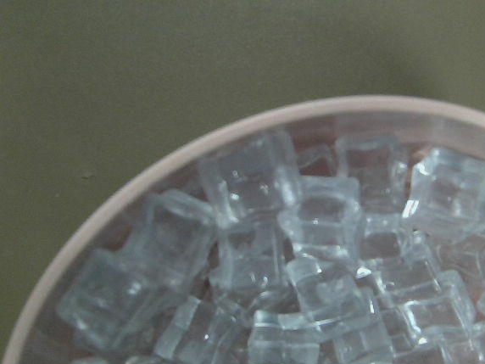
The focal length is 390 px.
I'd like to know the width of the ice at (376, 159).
Around 0.022 m

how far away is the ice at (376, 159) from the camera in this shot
Around 0.129 m

